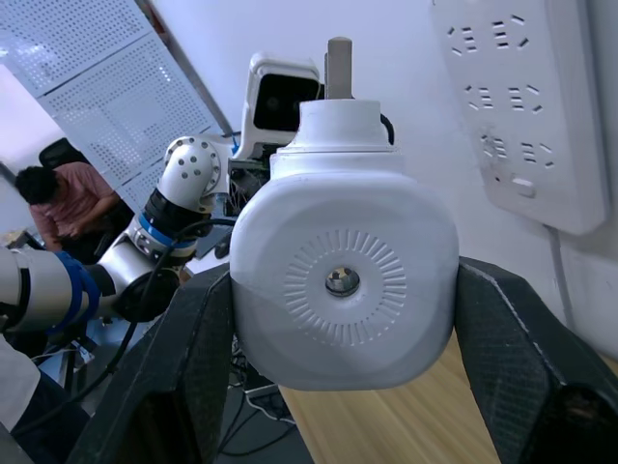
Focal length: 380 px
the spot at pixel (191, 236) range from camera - 37.9 cm.
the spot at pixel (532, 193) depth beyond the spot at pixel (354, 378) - 19.6 cm.
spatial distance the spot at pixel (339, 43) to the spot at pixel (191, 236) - 31.1 cm.
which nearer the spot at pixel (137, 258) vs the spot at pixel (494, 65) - The spot at pixel (494, 65).
